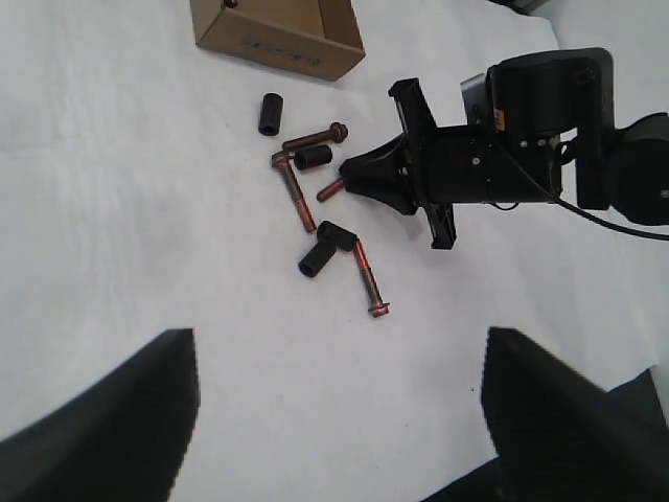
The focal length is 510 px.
1. Tell me how far it is between point (131, 281) and point (446, 387).
[A] 63 cm
[B] 31 cm
[C] 7 cm
[D] 15 cm
B
2. Estimate how far point (19, 242) lies from point (581, 400) in the physical scene.
[A] 20 cm
[B] 51 cm
[C] 13 cm
[D] 32 cm
D
3. Give me the range from the camera to point (19, 242).
[A] 31 cm
[B] 17 cm
[C] 56 cm
A
4. Using depth, how far is point (408, 137) from point (290, 295)?
[A] 75 cm
[B] 16 cm
[C] 34 cm
[D] 164 cm
B
